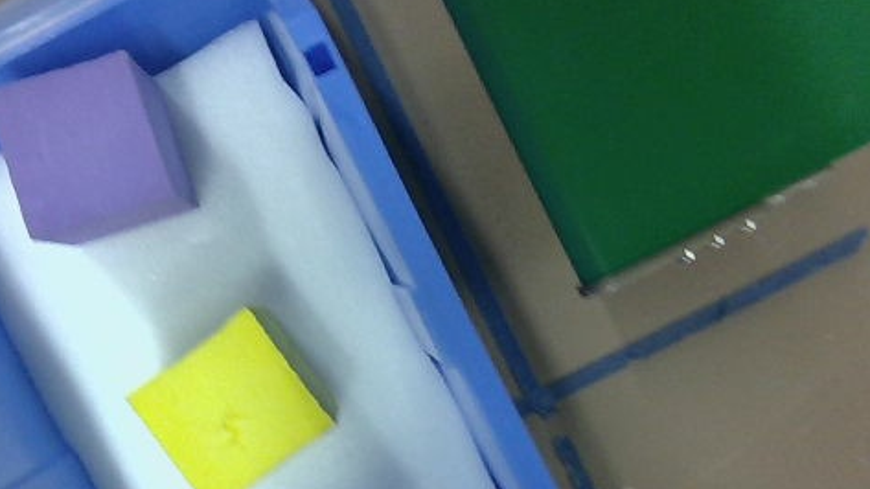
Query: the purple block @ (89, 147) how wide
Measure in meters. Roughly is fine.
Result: 0.07 metres.
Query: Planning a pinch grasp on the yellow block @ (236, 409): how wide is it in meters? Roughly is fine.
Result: 0.06 metres.
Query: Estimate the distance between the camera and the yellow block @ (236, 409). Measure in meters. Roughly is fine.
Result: 0.35 metres.
